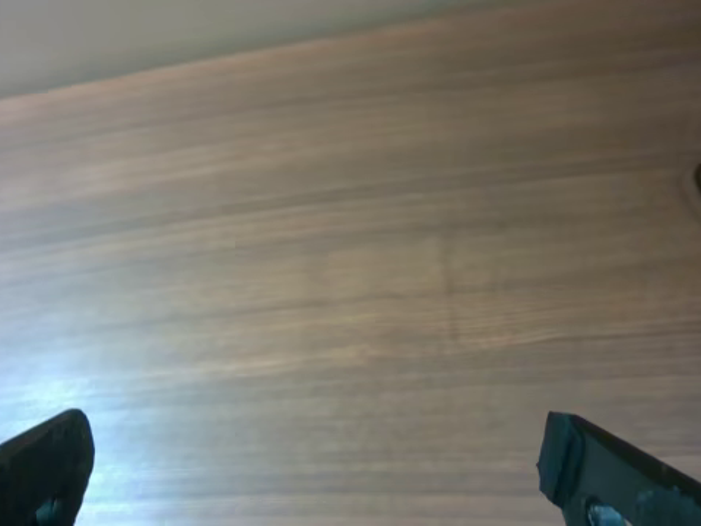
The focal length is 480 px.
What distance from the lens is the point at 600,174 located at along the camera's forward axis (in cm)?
41.2

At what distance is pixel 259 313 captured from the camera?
0.380 meters

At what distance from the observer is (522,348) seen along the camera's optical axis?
1.135 ft

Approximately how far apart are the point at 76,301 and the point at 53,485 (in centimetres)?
37.6

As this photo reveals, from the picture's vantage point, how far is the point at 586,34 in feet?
1.633

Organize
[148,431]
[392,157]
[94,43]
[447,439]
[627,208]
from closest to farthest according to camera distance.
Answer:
[447,439] → [148,431] → [627,208] → [392,157] → [94,43]

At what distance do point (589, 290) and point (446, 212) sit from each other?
4.90 inches

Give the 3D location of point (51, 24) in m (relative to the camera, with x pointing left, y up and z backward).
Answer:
(0.329, 0.263, -0.498)

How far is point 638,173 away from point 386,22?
1.027 feet

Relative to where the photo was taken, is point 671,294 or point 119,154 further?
point 119,154

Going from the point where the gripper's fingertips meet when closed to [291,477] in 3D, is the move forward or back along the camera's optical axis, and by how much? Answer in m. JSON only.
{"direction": "forward", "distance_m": 0.223}

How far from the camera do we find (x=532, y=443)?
0.315 metres

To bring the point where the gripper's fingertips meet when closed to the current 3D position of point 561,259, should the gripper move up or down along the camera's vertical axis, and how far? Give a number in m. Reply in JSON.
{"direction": "up", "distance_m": 0.037}

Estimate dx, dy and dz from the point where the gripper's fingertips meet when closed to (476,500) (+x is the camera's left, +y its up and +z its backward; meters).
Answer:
(-0.085, -0.115, -0.207)

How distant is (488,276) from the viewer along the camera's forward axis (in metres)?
0.376

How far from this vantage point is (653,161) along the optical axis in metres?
0.413

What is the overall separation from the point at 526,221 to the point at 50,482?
1.249 ft

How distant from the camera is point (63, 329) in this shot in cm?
39.0

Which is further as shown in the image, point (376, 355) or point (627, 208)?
point (627, 208)

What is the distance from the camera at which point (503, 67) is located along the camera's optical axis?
0.486m

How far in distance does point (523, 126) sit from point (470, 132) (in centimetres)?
4.8

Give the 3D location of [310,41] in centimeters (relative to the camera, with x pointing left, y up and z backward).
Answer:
(4.7, 25.5, -54.1)

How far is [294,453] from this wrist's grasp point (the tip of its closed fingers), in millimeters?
252

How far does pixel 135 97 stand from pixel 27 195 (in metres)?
0.160

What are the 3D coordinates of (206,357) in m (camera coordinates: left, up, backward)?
(0.113, -0.074, -0.366)

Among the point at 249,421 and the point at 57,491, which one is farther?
the point at 249,421

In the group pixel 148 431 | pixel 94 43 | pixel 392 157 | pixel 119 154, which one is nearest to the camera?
pixel 148 431
